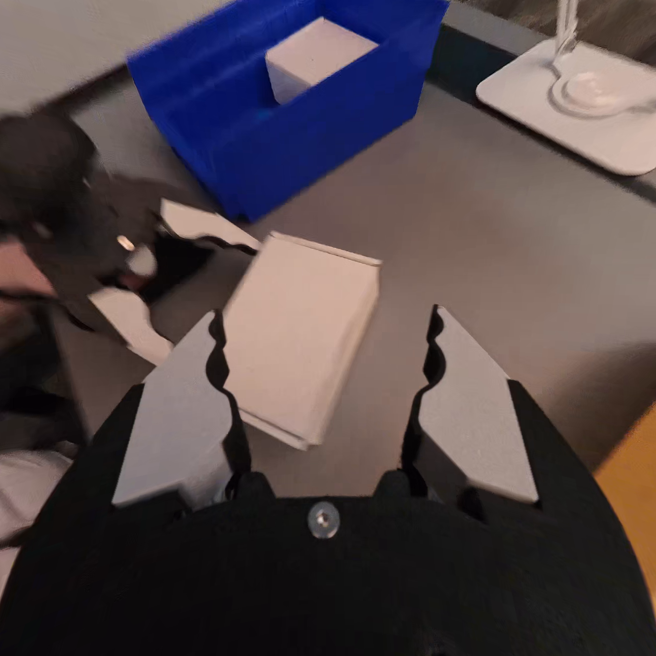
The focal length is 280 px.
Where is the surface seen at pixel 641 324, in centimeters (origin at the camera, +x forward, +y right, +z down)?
(23.5, 26.8, -0.3)

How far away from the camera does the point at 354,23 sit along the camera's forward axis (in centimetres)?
35.9

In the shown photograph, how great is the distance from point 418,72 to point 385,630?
437 millimetres

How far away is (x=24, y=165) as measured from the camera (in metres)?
0.108

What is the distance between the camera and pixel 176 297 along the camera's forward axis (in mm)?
307

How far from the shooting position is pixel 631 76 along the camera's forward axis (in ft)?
1.095

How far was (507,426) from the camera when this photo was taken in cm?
7.2

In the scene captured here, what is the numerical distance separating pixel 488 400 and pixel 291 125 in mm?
291

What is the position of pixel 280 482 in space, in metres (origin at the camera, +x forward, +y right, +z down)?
(0.227, -0.039, 0.127)

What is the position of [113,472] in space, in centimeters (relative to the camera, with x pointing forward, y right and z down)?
(6.2, -4.8, 3.2)

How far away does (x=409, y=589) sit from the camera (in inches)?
1.66

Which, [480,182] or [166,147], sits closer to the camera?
[480,182]

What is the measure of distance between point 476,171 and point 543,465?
13.98 inches

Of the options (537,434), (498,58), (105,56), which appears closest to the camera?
(537,434)

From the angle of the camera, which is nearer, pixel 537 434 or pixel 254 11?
pixel 537 434

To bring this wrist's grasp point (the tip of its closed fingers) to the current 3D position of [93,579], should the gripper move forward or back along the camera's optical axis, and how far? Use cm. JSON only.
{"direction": "back", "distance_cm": 10.7}

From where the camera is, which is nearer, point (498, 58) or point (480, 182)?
point (480, 182)

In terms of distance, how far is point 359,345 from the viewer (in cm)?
26.0

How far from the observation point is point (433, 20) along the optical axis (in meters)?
0.270

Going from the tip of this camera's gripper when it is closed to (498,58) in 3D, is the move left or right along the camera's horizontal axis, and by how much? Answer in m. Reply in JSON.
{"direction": "right", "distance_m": 0.241}

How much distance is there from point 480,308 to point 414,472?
0.521ft

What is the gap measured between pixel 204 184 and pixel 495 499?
35.7 cm

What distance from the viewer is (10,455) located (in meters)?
0.331

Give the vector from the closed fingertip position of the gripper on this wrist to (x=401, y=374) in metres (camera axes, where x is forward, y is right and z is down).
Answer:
(0.093, 0.067, 0.055)

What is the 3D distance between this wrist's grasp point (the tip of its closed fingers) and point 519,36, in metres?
0.556

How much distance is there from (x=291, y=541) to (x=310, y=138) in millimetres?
334

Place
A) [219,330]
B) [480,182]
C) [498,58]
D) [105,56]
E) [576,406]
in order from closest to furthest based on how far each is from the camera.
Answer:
[219,330], [576,406], [480,182], [498,58], [105,56]
